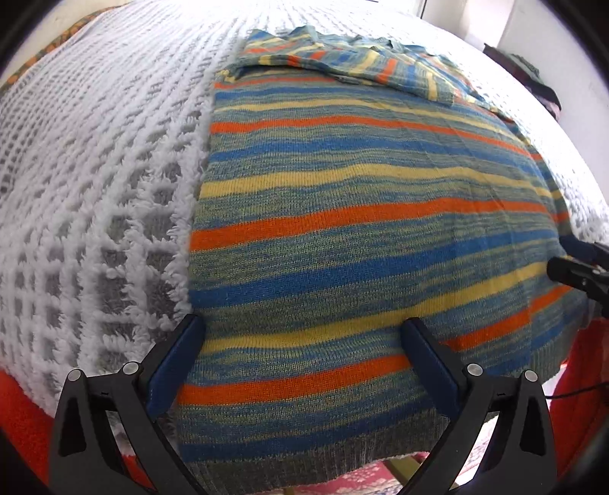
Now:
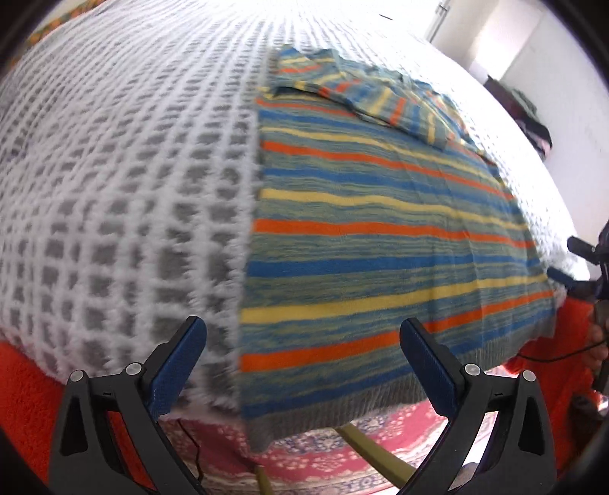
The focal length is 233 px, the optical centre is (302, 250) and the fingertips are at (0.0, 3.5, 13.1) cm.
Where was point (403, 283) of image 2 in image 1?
[405, 294]
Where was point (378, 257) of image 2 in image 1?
[367, 261]
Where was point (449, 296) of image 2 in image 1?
[481, 298]
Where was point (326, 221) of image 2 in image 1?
[283, 215]
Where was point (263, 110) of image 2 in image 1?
[220, 92]
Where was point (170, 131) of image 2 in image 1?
[121, 137]
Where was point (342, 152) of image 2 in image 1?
[315, 117]
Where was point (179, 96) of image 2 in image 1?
[140, 101]
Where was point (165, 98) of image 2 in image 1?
[126, 107]
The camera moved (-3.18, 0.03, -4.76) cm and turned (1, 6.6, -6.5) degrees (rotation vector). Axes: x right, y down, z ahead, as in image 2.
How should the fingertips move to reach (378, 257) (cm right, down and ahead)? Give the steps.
Match in image 1: (367, 261)
Lens distortion: small
Corrected for the turn = (367, 261) rotated by (-1, -6.6, 6.5) degrees = (337, 270)
Parallax in x = 337 - 378 = -41 px
Pixels from centre = 337 - 302 = 35 px
Depth = (focal length * move right - pixels from centre * move ahead) / parallax = (233 * (-3.18) - 35 * (-4.76)) / (-41) = (-740.94 - (-166.6)) / (-41) = -574.34 / (-41) = 14.0 cm
Right of the camera ~ 4.8 cm
Down from the camera ~ 0.4 cm
Offset = (right, down, depth) - fingertips = (4.8, 0.4, 14.0) - (0.0, 3.5, 13.1) = (4.8, -3.1, 0.9) cm
Would closing now pinch that exact spot? no
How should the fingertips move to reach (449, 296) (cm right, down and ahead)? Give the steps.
Match in image 1: (481, 298)
Lens distortion: too large to triangulate
Estimated depth ~ 13.9 cm
Right of the camera ~ 10.4 cm
Down from the camera ~ 3.3 cm
Offset = (right, down, depth) - fingertips = (10.4, 3.3, 13.9) - (0.0, 3.5, 13.1) = (10.4, -0.2, 0.8) cm
Would closing now pinch that exact spot? no
